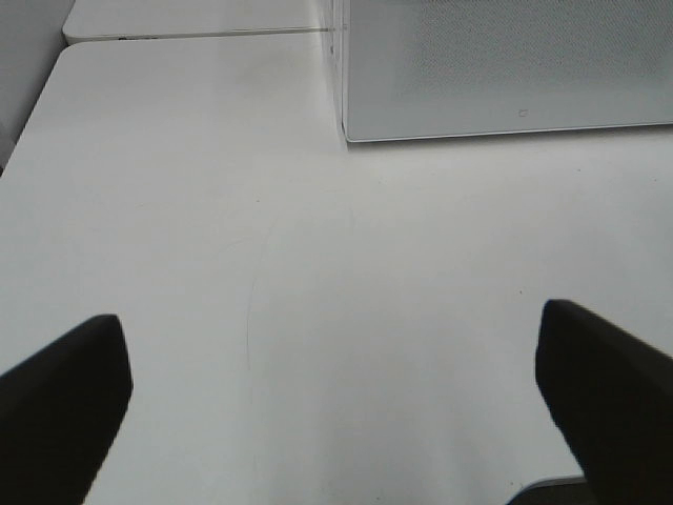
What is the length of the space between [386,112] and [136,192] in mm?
253

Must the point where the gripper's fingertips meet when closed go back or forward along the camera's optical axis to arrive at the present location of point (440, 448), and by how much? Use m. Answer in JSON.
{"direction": "forward", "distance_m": 0.224}

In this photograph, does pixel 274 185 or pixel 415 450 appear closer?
pixel 415 450

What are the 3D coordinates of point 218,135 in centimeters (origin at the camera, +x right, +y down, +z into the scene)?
(-12.5, -10.1, 55.7)

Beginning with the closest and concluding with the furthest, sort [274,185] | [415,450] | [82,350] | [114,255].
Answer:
[82,350]
[415,450]
[114,255]
[274,185]

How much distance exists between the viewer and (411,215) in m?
0.479

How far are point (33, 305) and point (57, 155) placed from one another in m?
0.187

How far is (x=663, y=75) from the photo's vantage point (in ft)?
1.638

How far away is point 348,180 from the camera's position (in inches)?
20.08

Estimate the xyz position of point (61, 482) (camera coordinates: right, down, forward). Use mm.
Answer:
(-49, 45, 94)

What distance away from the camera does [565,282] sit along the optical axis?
1.404ft

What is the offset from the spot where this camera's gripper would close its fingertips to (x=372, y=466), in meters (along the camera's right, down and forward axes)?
(0.025, 0.121, 0.217)

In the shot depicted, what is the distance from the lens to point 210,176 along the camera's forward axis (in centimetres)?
51.6

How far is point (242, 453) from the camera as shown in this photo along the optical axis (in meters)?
0.343

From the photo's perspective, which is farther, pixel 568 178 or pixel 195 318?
pixel 568 178

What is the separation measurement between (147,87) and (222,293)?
0.316 m

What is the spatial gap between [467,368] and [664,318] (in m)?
0.163

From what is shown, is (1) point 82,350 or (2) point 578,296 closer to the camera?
(1) point 82,350

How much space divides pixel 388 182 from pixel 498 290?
0.494 ft

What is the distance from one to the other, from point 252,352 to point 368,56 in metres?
0.266

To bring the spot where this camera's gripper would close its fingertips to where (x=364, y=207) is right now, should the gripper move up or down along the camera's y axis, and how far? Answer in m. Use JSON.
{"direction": "up", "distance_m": 0.052}

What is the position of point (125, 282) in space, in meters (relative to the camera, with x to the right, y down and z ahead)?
(-0.174, 0.044, 0.434)

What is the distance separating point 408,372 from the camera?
14.91 inches

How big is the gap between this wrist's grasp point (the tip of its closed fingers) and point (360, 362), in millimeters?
273

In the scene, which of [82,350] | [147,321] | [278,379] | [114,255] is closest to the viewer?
[82,350]

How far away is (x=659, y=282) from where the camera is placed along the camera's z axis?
427 mm

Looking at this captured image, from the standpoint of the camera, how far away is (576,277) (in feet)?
1.414
